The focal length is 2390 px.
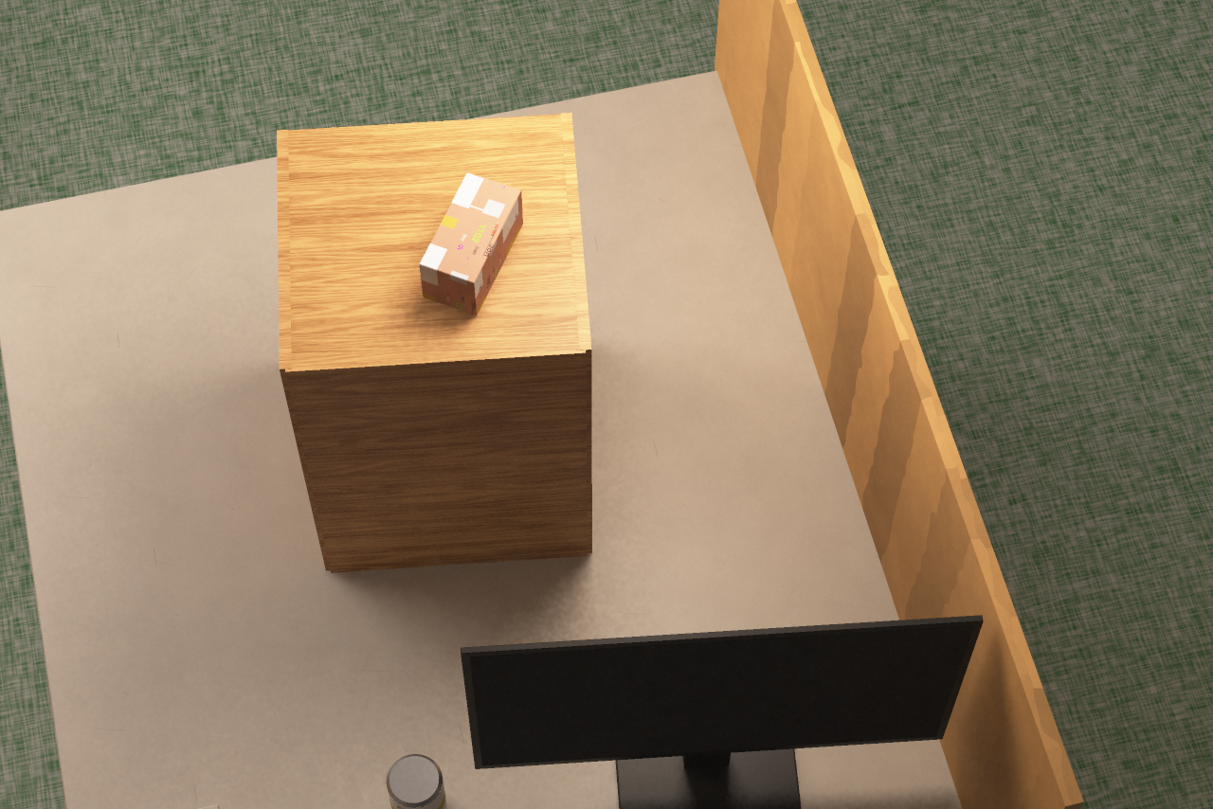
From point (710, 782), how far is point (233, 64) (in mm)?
2130

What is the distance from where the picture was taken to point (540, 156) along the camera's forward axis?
108.03 inches

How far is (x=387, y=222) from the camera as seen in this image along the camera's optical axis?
2.699 m

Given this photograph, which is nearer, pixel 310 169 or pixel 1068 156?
pixel 310 169

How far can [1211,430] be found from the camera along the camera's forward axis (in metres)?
4.152

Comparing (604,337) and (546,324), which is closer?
(546,324)

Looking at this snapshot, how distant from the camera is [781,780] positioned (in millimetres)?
2910

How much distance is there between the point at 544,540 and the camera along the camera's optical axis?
3.018 m

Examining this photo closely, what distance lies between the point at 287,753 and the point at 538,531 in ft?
1.353

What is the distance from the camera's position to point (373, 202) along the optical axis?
106.79 inches

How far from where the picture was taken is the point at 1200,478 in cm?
410.6

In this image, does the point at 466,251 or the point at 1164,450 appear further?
the point at 1164,450

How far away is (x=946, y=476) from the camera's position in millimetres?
2647

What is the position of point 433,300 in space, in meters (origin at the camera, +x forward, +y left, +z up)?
(2.648, 0.192, 0.115)

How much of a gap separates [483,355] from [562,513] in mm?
399

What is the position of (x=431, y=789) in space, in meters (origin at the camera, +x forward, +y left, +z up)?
(2.784, 0.204, -0.449)

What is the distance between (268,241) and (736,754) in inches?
38.57
